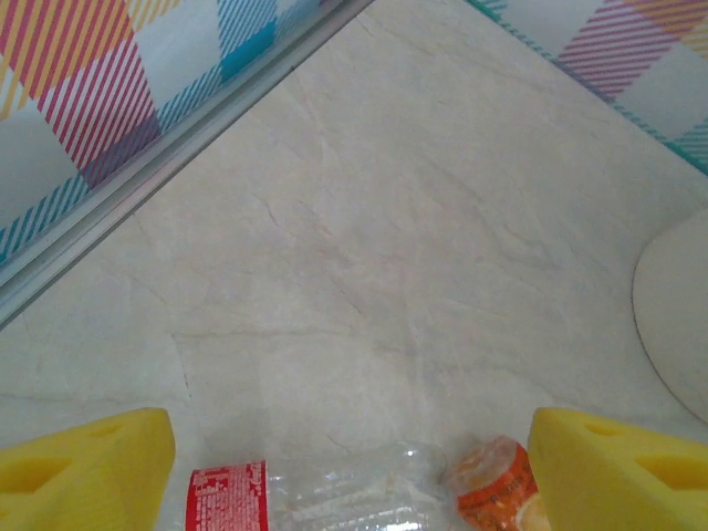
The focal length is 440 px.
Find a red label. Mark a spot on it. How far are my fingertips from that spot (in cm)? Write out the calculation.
Where the fingertips would meet: pixel (351, 431), depth ≈ 9.3 cm
Red label: pixel (227, 497), depth ≈ 24.8 cm
Ahead = object depth - fingertip depth = 24.8 - 9.3 = 15.5 cm
Right of the fingertips ≈ -7.0 cm
Down from the fingertips ≈ 9.7 cm
Straight-line distance = √(ahead² + right² + down²) = √(15.5² + (-7.0)² + 9.7²) = 19.6 cm
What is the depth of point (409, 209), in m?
0.403
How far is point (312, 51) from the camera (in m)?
0.448
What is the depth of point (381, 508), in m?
0.311
